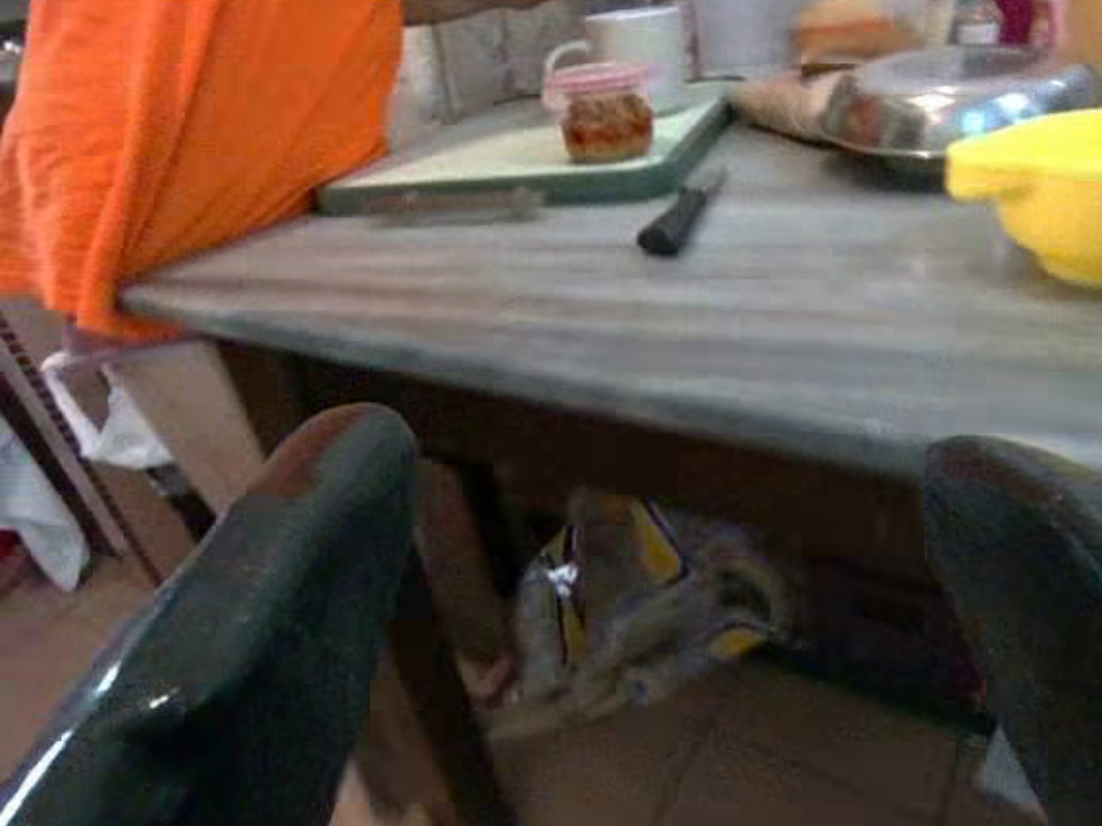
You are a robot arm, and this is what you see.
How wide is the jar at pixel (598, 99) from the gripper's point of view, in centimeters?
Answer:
6.1
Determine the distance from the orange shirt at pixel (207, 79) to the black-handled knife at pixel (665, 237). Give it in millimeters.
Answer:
365
